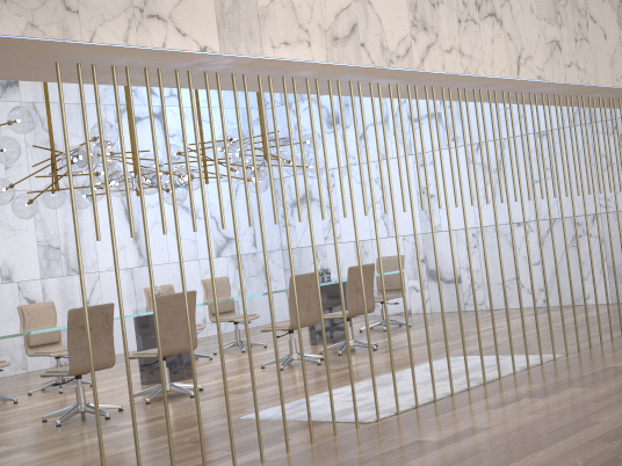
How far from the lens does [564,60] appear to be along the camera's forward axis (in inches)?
371

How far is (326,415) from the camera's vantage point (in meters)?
7.74

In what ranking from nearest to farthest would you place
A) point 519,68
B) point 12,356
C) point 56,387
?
point 519,68 < point 56,387 < point 12,356

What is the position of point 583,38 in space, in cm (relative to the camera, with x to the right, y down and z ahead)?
(258, -184, 976)

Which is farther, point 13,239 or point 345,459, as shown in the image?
point 13,239

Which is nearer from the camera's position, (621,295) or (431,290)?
(621,295)

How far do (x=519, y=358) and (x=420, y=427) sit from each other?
9.70 feet

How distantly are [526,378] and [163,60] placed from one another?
4206 millimetres

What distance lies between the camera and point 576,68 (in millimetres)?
9587

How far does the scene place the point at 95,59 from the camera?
584 centimetres

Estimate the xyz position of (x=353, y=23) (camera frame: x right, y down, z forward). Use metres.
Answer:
(0.29, -1.45, 7.09)

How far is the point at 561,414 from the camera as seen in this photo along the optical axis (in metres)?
6.82

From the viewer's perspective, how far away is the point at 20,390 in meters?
12.0

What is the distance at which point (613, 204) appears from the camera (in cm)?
1405

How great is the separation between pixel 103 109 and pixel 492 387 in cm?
909

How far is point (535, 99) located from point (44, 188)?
519cm

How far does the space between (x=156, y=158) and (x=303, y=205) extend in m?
11.8

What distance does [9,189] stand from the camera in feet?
34.4

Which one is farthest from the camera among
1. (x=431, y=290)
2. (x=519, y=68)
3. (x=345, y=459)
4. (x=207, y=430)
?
(x=431, y=290)

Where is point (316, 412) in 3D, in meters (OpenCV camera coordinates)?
(0.04, 1.38, 7.94)

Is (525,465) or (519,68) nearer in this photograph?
(525,465)

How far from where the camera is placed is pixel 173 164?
12.1 m

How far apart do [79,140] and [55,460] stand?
8501 mm
